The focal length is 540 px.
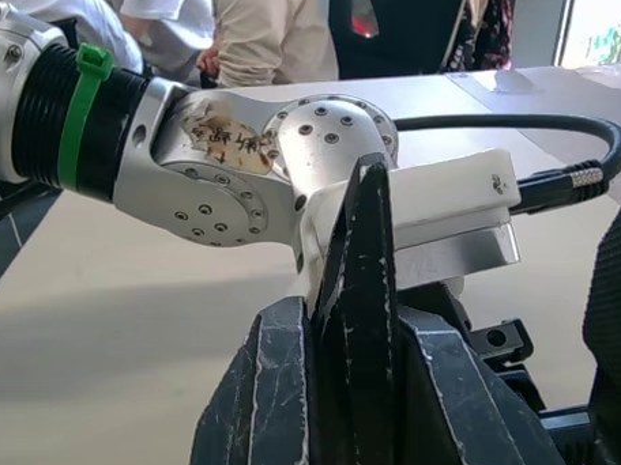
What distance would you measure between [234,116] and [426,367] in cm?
17.4

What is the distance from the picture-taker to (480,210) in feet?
0.364

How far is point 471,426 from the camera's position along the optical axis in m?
0.060

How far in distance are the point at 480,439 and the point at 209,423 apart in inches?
1.27

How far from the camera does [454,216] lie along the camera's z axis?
11.1cm

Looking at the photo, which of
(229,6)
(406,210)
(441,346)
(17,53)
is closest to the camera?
(441,346)

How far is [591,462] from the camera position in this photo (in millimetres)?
117

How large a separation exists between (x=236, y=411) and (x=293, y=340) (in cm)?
1.3

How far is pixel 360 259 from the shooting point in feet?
0.249

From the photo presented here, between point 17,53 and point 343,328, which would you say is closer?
point 343,328

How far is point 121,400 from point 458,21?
1.248 meters

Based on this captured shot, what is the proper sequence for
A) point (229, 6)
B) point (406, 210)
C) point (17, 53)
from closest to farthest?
point (406, 210) < point (17, 53) < point (229, 6)

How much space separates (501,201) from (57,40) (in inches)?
7.57

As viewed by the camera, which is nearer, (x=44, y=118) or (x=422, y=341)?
(x=422, y=341)

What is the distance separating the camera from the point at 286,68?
3.490 feet

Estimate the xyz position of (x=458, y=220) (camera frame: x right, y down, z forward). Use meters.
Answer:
(0.031, -0.002, 0.111)

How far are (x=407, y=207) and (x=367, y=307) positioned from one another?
0.039 m

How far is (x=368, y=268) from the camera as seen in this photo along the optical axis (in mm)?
76

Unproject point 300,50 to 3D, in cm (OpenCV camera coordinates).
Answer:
(-2.0, -35.7, 105.5)

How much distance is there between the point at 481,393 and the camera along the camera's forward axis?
0.065 metres

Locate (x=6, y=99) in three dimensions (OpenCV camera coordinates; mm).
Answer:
(-114, -50, 198)

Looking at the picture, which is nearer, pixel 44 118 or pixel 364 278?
pixel 364 278

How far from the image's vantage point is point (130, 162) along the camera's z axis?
21.1 centimetres
